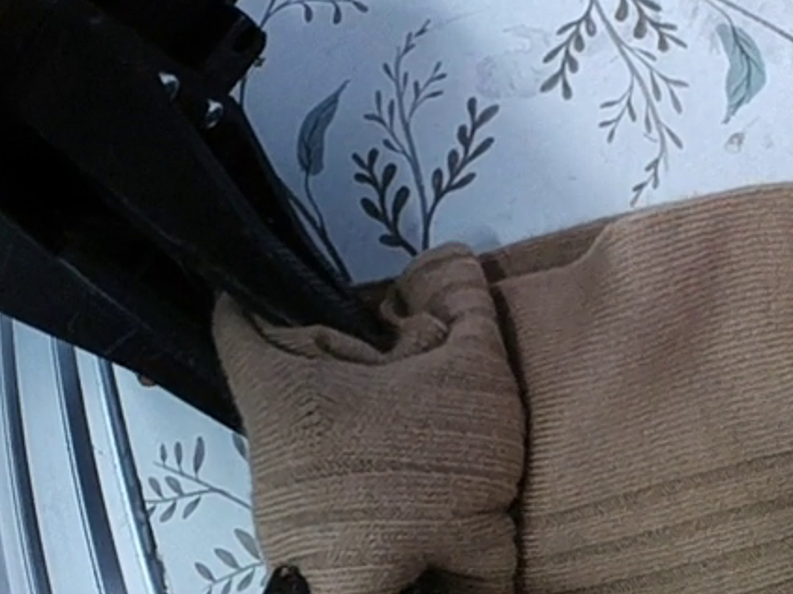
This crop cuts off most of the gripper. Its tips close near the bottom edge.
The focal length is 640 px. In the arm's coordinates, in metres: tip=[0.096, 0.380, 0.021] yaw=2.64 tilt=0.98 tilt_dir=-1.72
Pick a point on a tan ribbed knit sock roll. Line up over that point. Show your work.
Tan ribbed knit sock roll: at (728, 356)
Going straight down, the gripper lands at: (355, 590)
Offset right in the image ~ 0.062 m
Offset up in the image ~ 0.030 m
Image right, in the arm's axes = (cos(yaw), sin(yaw)) = (cos(2.64), sin(2.64)) = (-0.877, 0.481)
Image up, in the arm's axes = (-sin(yaw), cos(yaw)) = (-0.481, -0.877)
Move = offset right * image right + offset up * image up = 0.062 * (-0.877, 0.481) + 0.030 * (-0.481, -0.877) = (-0.069, 0.004) m
Goal = tip + move = (0.096, 0.380) + (-0.069, 0.004) = (0.027, 0.384) m
Length of the move = sqrt((-0.069)**2 + 0.004**2) = 0.069 m
Lined up to begin with (within 0.02 m)? 0.069 >= 0.02, so no
